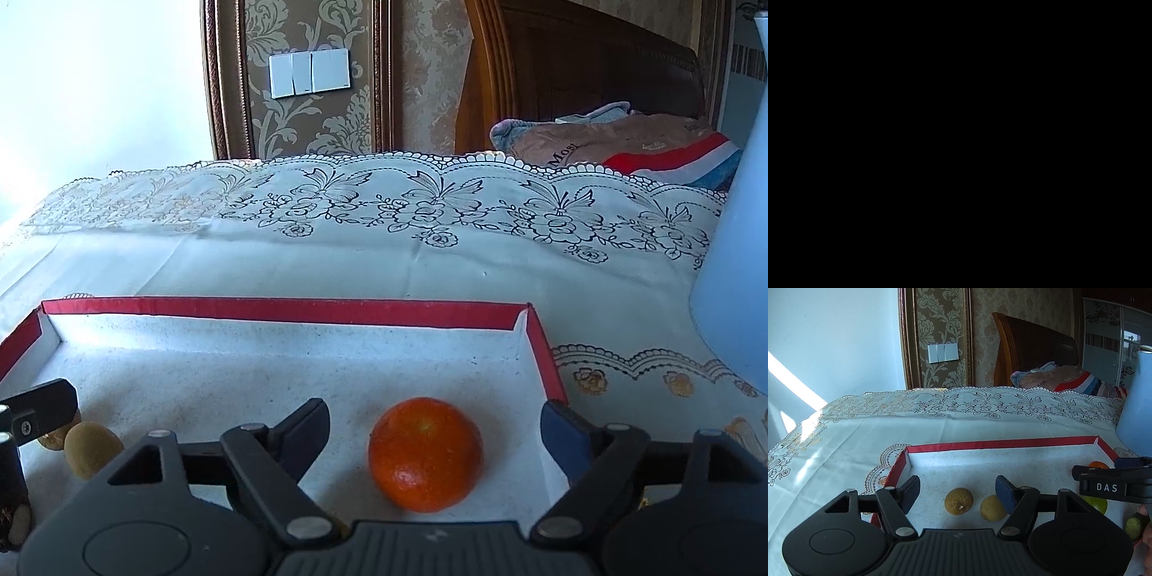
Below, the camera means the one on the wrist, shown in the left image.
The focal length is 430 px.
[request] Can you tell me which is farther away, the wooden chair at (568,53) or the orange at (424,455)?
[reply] Between the wooden chair at (568,53) and the orange at (424,455), the more distant from the lens is the wooden chair.
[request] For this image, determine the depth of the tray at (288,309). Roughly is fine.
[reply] In camera coordinates, the tray at (288,309) has a depth of 21 centimetres.
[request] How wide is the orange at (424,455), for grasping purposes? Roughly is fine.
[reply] To grasp the orange at (424,455), the gripper must open about 4 centimetres.
